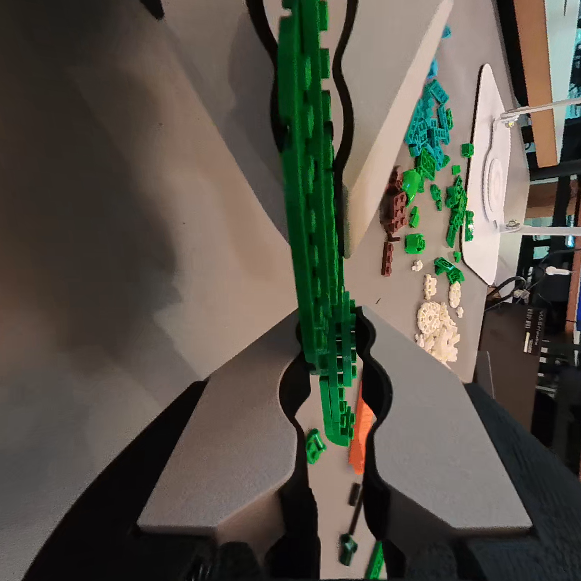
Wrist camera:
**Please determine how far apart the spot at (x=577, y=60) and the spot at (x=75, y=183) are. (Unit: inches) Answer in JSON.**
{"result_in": 102}

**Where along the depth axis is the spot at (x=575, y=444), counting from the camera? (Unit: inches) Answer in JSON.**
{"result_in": 53}

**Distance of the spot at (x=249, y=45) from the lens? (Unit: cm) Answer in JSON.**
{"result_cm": 10}

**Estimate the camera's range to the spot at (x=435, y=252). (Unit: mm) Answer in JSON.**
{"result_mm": 357}

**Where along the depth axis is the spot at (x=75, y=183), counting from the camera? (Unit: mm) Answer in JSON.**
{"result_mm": 132}

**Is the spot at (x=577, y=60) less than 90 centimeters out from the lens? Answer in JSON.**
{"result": false}

